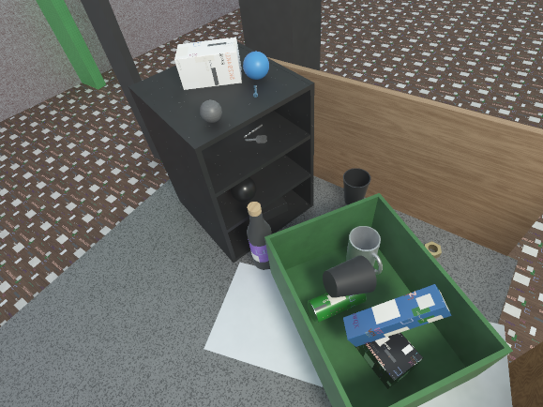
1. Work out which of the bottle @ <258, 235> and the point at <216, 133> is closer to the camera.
point at <216, 133>
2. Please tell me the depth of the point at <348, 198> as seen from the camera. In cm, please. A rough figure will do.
101
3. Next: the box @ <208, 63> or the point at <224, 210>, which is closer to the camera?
box @ <208, 63>
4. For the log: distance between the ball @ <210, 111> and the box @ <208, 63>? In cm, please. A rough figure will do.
14
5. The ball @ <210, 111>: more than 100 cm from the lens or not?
no
